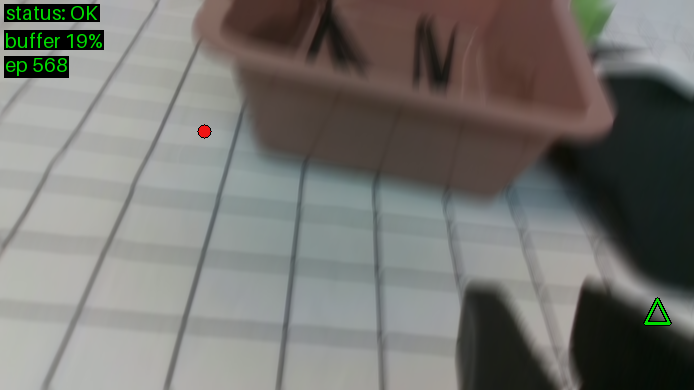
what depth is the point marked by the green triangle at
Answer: 27.1 cm.
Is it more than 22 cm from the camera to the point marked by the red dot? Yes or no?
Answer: Yes.
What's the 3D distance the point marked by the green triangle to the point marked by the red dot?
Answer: 28.7 cm.
